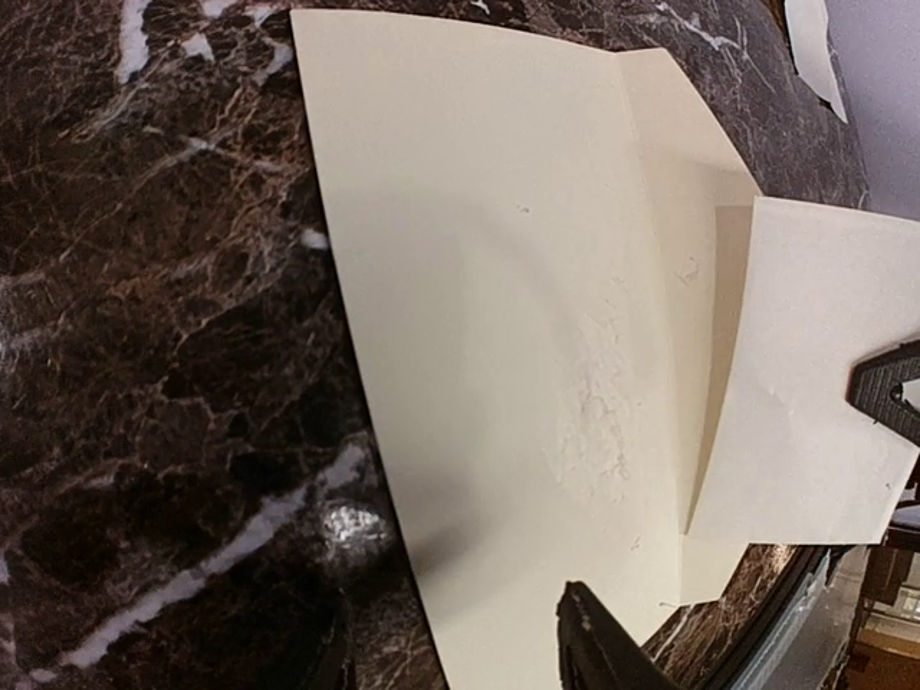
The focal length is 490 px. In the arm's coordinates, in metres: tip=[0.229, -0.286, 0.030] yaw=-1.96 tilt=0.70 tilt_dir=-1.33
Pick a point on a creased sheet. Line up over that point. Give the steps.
Creased sheet: pixel (802, 470)
Where the gripper would land: (415, 576)
Gap right in the image ≈ 0.134 m
Gap up in the image ≈ 0.005 m
Image right, in the arm's axes = (cos(yaw), sin(yaw)) = (cos(-1.96), sin(-1.96)) = (-0.379, -0.925)
Image up, in the arm's axes = (-sin(yaw), cos(yaw)) = (0.925, -0.379)
Move = gap right × image right + gap up × image up = 0.134 × (-0.379, -0.925) + 0.005 × (0.925, -0.379) = (-0.046, -0.126) m
Goal = tip + move = (0.229, -0.286) + (-0.046, -0.126) = (0.183, -0.412) m
Distance to move = √((-0.046)² + (-0.126)²) = 0.134 m
Lined up before moving (within 0.02 m)? 0.134 ≥ 0.02, so no
